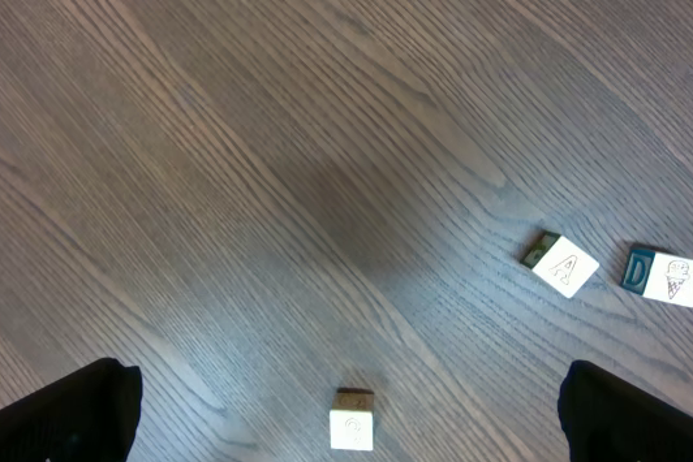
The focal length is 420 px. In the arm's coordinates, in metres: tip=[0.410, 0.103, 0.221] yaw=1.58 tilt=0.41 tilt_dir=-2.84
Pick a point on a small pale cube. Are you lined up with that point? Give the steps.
Small pale cube: at (352, 419)
Going straight down, the gripper lands at: (370, 261)
Gap right in the image ≈ -0.011 m
Gap up in the image ≈ -0.111 m
Image right, in the arm's axes = (cos(yaw), sin(yaw)) = (cos(1.58), sin(1.58)) = (-0.009, 1.000)
Image up, in the arm's axes = (-sin(yaw), cos(yaw)) = (-1.000, -0.009)
Move = gap right · image right + gap up · image up = -0.011 · (-0.009, 1.000) + (-0.111) · (-1.000, -0.009) = (0.111, -0.010) m
Target = tip + move = (0.410, 0.103) + (0.111, -0.010) = (0.521, 0.093) m
Length of the move = √(0.111² + (-0.010)²) = 0.111 m
Lined up (within 0.02 m)? 0.111 ≥ 0.02, so no
